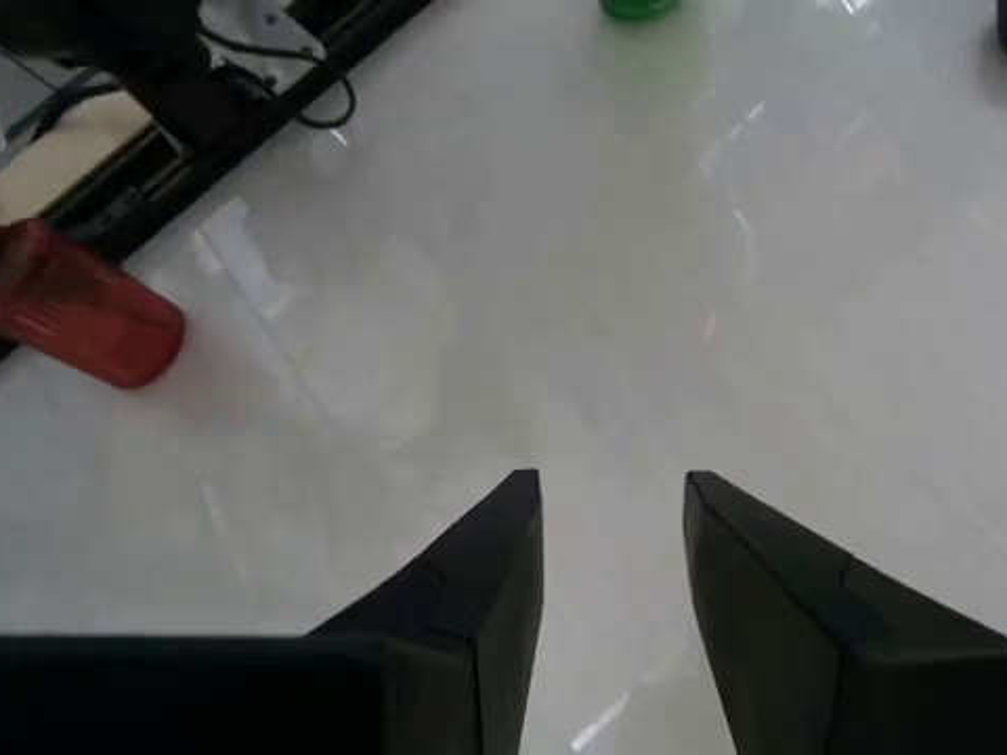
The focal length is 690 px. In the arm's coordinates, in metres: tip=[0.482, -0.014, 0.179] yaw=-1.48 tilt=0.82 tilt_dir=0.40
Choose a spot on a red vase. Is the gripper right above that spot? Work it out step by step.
Red vase: pixel (68, 305)
Going straight down, the gripper lands at: (723, 606)
Offset right in the image: about -0.302 m
Offset up in the image: about 0.146 m
Image right, in the arm's axes = (cos(yaw), sin(yaw)) = (cos(-1.48), sin(-1.48)) = (0.091, -0.996)
Image up, in the arm's axes = (-sin(yaw), cos(yaw)) = (0.996, 0.091)
Move = offset right * image right + offset up * image up = -0.302 * (0.091, -0.996) + 0.146 * (0.996, 0.091) = (0.118, 0.314) m
Goal = tip + move = (0.482, -0.014) + (0.118, 0.314) = (0.600, 0.300) m
Length of the move = sqrt(0.118^2 + 0.314^2) = 0.335 m
Lined up (within 0.02 m)? 0.335 >= 0.02, so no
